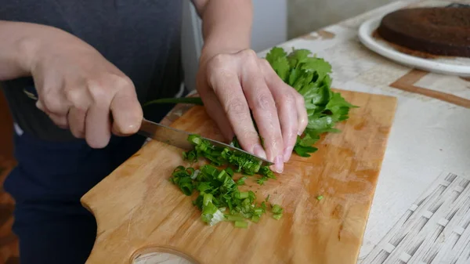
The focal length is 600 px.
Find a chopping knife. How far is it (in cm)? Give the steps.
Location: (183, 139)
Opposite edges: (141, 128), (272, 164)
Size in pixels = √((272 - 141)² + (164 - 128)²) = 136 px
Physical size ≈ 14.5 cm
Depth = focal length · physical size / size in pixels = 600 · 14.5 / 136 = 64.0 cm
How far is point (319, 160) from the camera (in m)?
0.626
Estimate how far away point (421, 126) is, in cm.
68.8
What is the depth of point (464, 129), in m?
0.678
